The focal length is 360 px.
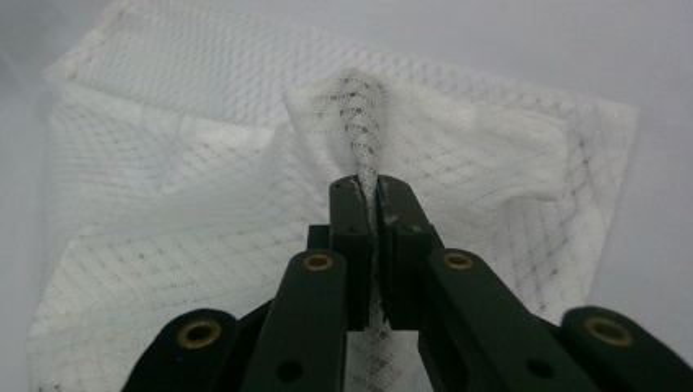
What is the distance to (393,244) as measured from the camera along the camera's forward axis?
7.8 cm

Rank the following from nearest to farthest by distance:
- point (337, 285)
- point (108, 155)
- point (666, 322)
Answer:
point (337, 285) → point (666, 322) → point (108, 155)

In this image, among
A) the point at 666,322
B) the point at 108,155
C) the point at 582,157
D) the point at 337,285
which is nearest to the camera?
the point at 337,285

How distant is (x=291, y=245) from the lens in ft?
0.416

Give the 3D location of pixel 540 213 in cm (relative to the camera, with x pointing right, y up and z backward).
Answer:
(7.1, -0.6, -12.9)

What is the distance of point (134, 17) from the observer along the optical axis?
225mm

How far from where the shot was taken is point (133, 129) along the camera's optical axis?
0.187 meters

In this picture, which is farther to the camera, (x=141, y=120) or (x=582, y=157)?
(x=141, y=120)

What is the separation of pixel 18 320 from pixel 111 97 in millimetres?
120

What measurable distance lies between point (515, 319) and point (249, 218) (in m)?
0.106

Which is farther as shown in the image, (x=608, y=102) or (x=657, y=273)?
(x=608, y=102)

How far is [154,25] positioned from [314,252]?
0.216 meters

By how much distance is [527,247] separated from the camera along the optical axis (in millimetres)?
120

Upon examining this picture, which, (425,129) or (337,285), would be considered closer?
(337,285)

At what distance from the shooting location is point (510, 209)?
0.401 ft

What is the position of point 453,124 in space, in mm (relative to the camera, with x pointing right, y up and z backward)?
(42, 28, -140)

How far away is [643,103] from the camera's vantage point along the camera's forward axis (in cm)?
14.1

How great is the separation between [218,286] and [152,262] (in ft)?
0.099

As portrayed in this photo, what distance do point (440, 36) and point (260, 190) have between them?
114 mm

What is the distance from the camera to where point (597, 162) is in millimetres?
135

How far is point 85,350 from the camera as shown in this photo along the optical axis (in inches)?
4.34

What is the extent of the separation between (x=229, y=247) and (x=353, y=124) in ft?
0.207

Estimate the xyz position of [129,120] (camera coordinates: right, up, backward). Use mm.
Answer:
(-117, 41, -191)
